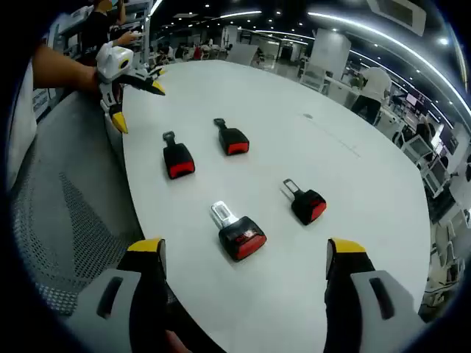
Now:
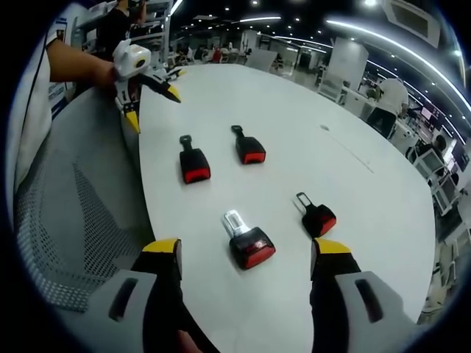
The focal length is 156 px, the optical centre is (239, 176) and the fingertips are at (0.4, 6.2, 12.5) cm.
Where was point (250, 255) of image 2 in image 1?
[241, 245]
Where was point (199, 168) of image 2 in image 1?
[183, 163]
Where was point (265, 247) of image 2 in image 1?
[255, 236]
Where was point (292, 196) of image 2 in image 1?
[279, 184]
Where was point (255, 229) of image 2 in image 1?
[243, 219]
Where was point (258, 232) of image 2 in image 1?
[247, 221]
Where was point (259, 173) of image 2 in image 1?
[243, 163]
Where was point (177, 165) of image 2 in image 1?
[162, 162]
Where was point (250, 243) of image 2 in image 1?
[240, 232]
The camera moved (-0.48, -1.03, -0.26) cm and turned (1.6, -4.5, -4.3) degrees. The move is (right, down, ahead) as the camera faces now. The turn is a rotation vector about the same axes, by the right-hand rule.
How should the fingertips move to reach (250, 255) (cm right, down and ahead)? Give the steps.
Match in image 1: (241, 245)
Lens distortion: small
Corrected for the turn = (241, 245) rotated by (-1.6, 4.5, 4.3) degrees = (248, 251)
Shift in y = 251 − 255 = -4 px, too small to triangulate
Depth by eye ≈ 18.5 cm
Right of the camera ≈ 1.3 cm
Down from the camera ≈ 10.4 cm
From the fingertips = (right, down, depth) − fingertips = (1.3, 10.4, 18.5) − (0.4, 6.2, 12.5) = (0.9, 4.2, 6.0) cm
Between the fingers? no
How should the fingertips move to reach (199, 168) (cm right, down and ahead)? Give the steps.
Match in image 1: (183, 163)
Lens distortion: small
Corrected for the turn = (183, 163) rotated by (-1.6, 4.5, 4.3) degrees = (198, 164)
Shift in y = 164 − 168 = -4 px, too small to triangulate
Depth by eye ≈ 27.6 cm
Right of the camera ≈ -7.3 cm
Down from the camera ≈ -1.4 cm
From the fingertips = (right, down, depth) − fingertips = (-7.3, -1.4, 27.6) − (0.4, 6.2, 12.5) = (-7.7, -7.6, 15.1) cm
Between the fingers? no
